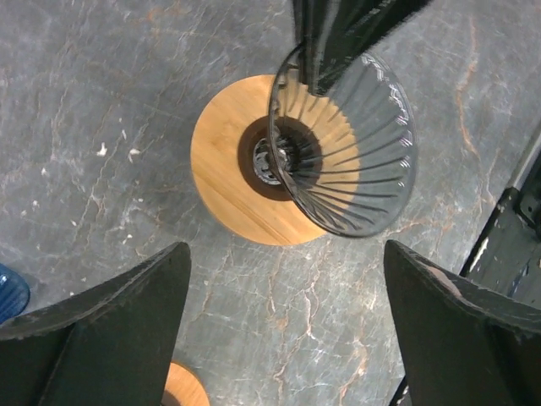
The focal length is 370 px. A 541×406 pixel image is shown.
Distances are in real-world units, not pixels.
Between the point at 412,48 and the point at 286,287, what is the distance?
0.31 m

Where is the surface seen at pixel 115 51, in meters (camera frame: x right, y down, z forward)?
(-0.136, -0.134, 0.328)

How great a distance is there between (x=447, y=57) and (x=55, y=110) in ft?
1.36

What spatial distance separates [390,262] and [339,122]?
0.12 m

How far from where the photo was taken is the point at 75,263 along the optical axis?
29.7 centimetres

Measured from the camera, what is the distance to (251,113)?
0.25 metres

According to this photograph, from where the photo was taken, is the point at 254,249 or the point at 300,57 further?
the point at 254,249

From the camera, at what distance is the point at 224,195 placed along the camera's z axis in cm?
23.7

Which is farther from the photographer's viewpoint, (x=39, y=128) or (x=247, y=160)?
(x=39, y=128)

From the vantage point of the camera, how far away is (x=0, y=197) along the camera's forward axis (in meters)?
0.29

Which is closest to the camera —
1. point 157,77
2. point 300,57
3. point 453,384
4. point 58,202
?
point 453,384

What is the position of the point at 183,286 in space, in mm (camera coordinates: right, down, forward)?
(-34, 32, 144)

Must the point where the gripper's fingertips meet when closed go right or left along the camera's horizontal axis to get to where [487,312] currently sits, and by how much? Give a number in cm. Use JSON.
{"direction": "right", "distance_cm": 4.0}

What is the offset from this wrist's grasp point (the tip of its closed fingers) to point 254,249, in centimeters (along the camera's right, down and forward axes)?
(-2.1, 2.4, 18.5)

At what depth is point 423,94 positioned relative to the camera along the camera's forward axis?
40.6cm

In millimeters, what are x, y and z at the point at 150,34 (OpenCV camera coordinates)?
(-109, -154, 339)

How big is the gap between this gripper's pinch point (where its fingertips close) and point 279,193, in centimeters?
10.2

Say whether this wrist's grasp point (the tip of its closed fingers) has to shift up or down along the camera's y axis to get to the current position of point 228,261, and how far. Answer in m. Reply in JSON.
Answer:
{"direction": "down", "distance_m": 0.033}

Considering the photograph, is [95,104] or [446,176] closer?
[95,104]

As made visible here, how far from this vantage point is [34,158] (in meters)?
0.30

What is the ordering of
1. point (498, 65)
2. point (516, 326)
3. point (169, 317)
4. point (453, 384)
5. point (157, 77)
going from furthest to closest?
point (498, 65) → point (157, 77) → point (169, 317) → point (453, 384) → point (516, 326)

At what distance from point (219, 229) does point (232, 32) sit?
7.58 inches

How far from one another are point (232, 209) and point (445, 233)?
0.26 m

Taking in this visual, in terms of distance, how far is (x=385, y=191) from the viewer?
21.6 centimetres

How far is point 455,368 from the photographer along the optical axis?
8.3 centimetres

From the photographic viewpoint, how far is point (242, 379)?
12.41 inches

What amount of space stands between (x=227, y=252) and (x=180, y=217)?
51 mm
